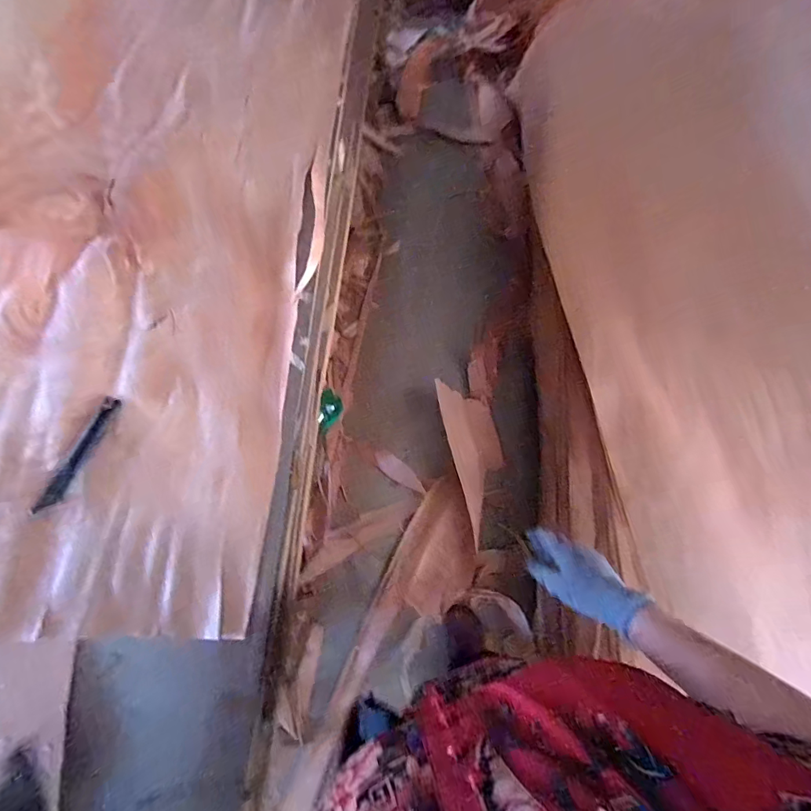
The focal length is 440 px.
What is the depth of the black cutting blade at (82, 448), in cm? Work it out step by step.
Edge pixels: (116, 397), (43, 510)
Actual span ≈ 17.1 cm
Span in the image = √((116 - 43)² + (510 - 397)²) = 135 px
Depth = focal length × actual span / span in the image = 440 × 17.1 / 135 = 55.7 cm
